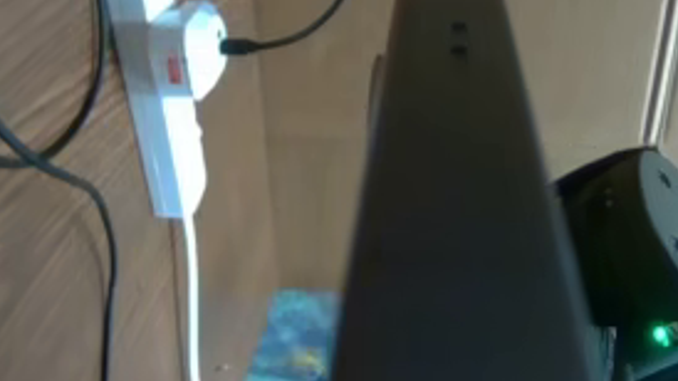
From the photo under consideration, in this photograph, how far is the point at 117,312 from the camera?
52.1 cm

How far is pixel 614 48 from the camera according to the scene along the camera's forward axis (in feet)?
2.779

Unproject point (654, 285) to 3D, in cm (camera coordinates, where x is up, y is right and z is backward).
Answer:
(-2.4, 8.0, -19.7)

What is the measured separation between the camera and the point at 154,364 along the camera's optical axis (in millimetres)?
586

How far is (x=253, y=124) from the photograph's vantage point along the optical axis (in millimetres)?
889

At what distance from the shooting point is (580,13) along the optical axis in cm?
83.6

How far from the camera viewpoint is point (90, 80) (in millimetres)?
485

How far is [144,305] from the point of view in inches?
22.43

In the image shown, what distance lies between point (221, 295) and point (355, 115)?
0.896 feet

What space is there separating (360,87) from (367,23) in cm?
7.2

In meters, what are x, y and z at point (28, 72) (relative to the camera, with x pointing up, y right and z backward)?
(0.057, -0.154, -0.415)

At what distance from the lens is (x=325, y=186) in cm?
96.8

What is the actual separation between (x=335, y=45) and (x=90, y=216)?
1.503 feet

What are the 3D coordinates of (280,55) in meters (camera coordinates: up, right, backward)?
(0.145, -0.062, -0.900)

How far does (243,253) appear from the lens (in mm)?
841
